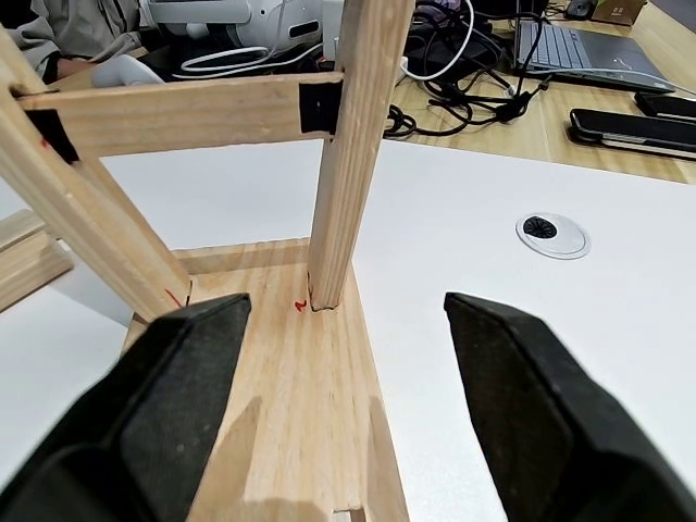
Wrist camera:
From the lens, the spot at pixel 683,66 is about 61 cm away.
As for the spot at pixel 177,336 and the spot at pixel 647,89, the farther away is the spot at pixel 647,89.
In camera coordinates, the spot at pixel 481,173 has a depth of 34 cm.
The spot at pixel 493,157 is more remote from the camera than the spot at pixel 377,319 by 14 cm.
